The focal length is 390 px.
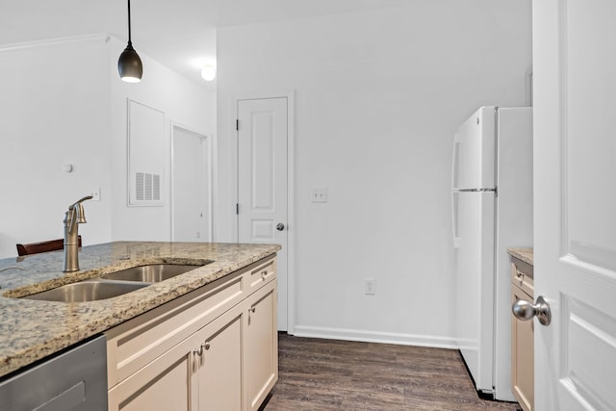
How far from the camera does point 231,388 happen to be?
1.64m

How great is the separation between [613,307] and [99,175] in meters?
4.07

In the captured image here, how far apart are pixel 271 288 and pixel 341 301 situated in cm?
120

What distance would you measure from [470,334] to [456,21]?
2336mm

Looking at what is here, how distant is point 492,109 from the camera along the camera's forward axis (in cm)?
222

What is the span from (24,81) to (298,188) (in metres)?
3.10

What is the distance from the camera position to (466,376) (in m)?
2.55

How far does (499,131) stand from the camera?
87.2 inches

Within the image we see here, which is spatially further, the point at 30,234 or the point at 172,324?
the point at 30,234

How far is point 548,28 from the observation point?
2.86 ft

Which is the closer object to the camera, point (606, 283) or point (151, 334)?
point (606, 283)

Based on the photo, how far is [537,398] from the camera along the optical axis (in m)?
0.97

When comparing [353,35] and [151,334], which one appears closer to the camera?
[151,334]

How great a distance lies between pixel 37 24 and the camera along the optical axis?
3.59 m

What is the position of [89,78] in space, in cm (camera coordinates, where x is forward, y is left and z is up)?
(382, 213, 124)

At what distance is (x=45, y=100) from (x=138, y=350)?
390 cm

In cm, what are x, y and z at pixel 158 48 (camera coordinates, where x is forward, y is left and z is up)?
(414, 158, 166)

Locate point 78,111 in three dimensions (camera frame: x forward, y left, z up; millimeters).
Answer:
(3854, 2257, 927)

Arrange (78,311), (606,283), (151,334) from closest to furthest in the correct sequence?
1. (606,283)
2. (78,311)
3. (151,334)

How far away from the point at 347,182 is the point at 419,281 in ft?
3.22

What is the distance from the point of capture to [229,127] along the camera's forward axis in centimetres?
350

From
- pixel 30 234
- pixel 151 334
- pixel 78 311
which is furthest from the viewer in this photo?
pixel 30 234

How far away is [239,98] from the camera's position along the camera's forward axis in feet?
11.4
